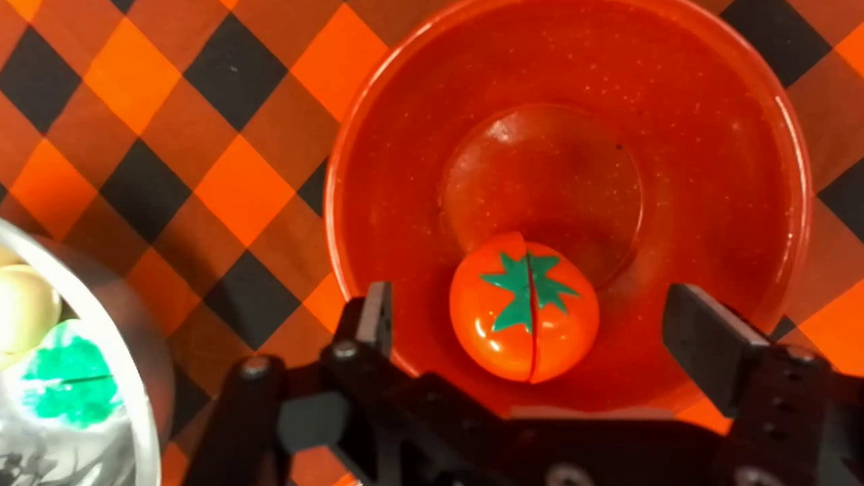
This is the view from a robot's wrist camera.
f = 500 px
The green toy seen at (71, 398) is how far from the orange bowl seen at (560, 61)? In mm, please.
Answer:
It comes to 270 mm.
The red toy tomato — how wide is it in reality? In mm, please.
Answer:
It's about 60 mm across.
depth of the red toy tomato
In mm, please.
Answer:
187 mm, roughly.
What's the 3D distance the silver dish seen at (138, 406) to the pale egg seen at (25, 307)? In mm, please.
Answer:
Estimated: 111 mm.
